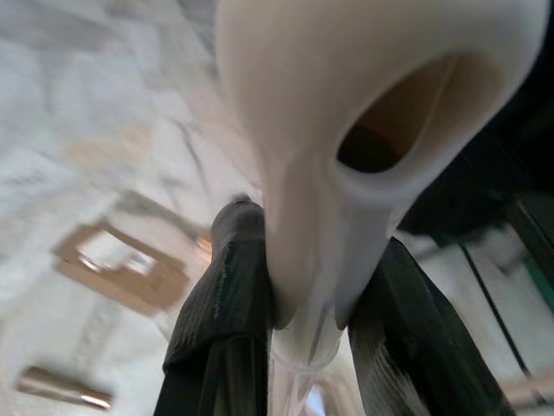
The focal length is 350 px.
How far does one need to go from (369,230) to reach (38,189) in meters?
0.99

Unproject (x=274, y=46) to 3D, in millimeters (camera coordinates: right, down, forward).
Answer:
(-1, -24, 52)

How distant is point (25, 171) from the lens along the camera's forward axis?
863mm

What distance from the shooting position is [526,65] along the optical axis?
0.06m

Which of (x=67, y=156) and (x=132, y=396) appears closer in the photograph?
(x=132, y=396)

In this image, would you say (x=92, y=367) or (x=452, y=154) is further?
(x=92, y=367)

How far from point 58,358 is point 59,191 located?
1.308 ft

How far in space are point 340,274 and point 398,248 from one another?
17 millimetres

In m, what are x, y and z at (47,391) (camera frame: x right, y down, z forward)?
(-0.415, 0.332, 0.629)

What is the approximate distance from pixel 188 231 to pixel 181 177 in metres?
0.18

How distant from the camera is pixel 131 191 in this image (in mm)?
912

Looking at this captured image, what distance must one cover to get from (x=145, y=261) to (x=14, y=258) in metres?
0.27

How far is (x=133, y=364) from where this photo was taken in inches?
27.29

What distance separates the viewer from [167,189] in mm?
948

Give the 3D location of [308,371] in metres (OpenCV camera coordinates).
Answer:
(0.009, 0.048, 0.102)

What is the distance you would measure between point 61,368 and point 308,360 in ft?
2.44

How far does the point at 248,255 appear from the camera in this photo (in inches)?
2.78

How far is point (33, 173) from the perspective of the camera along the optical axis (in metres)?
0.86

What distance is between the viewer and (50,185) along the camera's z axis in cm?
85.9

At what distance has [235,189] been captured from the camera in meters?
1.02

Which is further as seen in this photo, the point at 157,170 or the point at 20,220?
the point at 157,170

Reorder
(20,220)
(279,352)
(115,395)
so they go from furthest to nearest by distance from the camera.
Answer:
(20,220), (115,395), (279,352)

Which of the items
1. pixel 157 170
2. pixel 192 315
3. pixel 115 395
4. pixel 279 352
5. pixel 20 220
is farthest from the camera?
pixel 157 170
